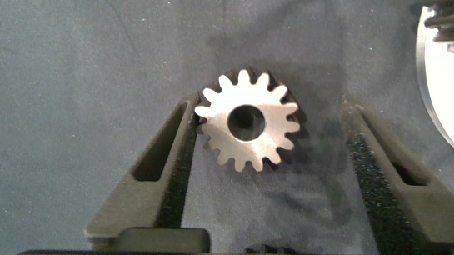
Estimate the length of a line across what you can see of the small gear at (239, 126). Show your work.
Physical size ~ 4.1 cm
Edge pixels: (210, 150), (287, 89)
Apparent size = sqrt((287 - 210)**2 + (150 - 89)**2) = 98 px
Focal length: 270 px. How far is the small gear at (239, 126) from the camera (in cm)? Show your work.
Depth = focal length * physical size / apparent size = 270 * 4.1 / 98 = 11.3 cm
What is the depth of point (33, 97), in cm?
14.0
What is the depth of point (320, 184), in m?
0.140
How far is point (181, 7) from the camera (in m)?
0.126
